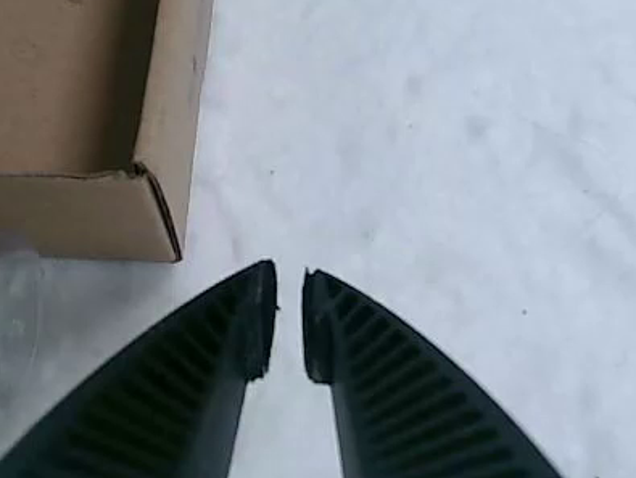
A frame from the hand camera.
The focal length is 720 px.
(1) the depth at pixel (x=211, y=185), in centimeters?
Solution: roughly 20.6 centimeters
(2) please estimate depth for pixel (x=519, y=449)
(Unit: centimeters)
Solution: roughly 9.2 centimeters
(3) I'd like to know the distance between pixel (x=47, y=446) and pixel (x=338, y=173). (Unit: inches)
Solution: roughly 5.3 inches
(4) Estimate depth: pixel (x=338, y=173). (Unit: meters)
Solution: roughly 0.211 meters
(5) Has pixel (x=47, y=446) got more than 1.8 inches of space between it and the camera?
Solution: yes
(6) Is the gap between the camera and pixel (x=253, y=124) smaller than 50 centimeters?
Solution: yes
